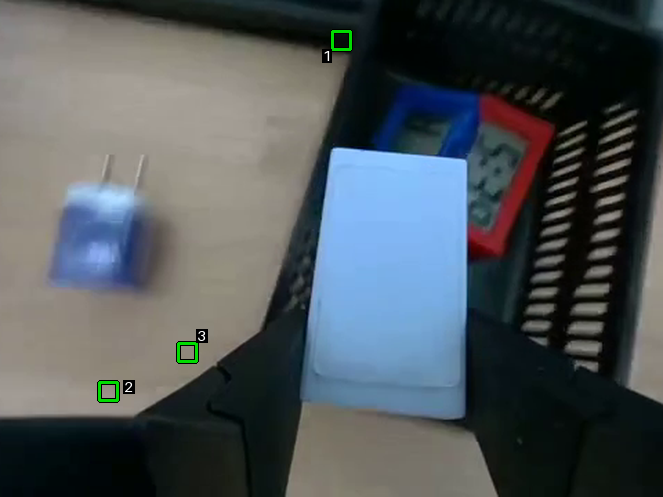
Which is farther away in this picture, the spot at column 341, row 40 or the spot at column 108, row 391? The spot at column 341, row 40.
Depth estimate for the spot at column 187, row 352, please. 7.0 inches.
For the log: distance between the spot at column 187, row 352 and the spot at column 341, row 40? 6.0 inches.
